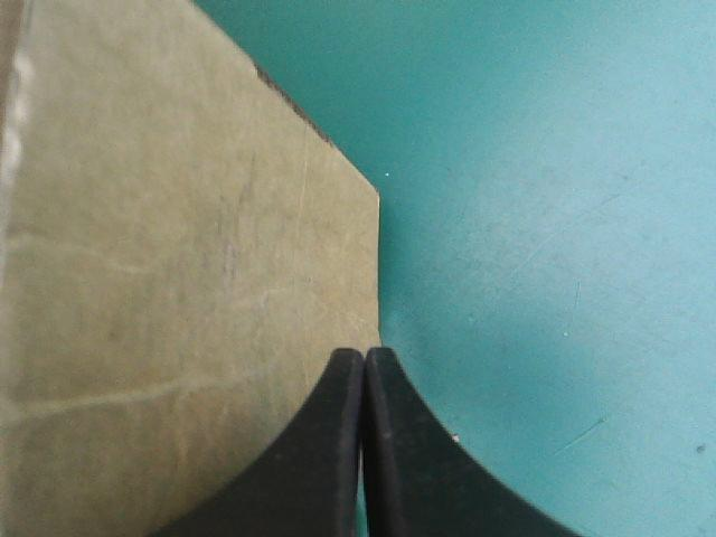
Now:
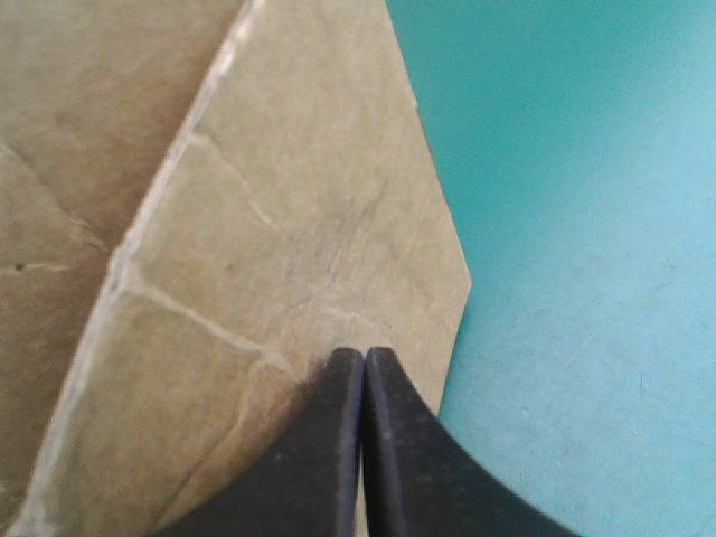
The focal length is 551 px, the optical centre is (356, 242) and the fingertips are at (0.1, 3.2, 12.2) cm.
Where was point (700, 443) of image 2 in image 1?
[622, 343]
